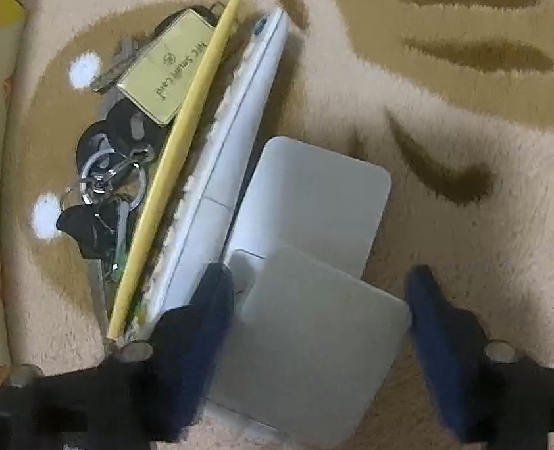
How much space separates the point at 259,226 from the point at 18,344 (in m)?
0.137

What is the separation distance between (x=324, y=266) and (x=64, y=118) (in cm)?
14.8

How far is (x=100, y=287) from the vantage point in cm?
15.7

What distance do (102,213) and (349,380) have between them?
11.6 cm

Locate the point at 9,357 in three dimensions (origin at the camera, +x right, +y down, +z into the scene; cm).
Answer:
(-13.2, 6.9, 16.1)

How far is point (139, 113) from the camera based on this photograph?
0.166 metres

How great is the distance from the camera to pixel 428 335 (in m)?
0.094

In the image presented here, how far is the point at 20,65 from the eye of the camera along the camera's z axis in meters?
0.188

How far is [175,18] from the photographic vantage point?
168 millimetres

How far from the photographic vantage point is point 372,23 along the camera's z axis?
0.525ft

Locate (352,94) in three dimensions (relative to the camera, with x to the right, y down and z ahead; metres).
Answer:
(0.031, -0.053, 0.157)

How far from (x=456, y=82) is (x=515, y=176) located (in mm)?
46

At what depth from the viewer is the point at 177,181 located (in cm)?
12.4

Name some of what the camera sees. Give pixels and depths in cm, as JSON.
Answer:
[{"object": "carpet", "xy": [550, 194], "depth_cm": 13.2}, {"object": "yellow stick", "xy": [181, 154], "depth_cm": 12.2}, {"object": "grey squares", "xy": [313, 325], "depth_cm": 11.0}]

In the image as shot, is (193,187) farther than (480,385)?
Yes

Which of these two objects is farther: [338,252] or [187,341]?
[338,252]

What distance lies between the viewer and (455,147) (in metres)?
0.144

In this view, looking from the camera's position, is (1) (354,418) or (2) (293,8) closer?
(1) (354,418)
